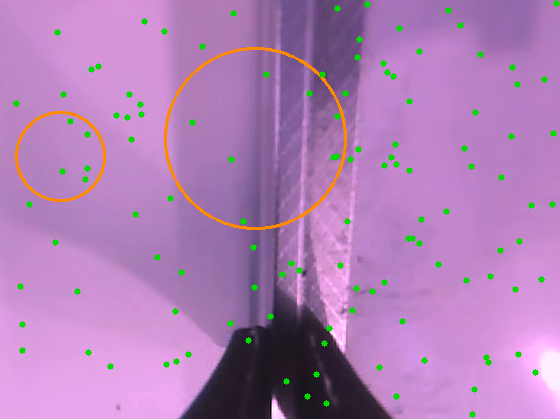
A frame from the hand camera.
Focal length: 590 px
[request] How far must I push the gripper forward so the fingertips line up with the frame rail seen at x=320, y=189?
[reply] Roughly 17 mm
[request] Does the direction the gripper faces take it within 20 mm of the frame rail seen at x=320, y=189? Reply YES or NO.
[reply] NO
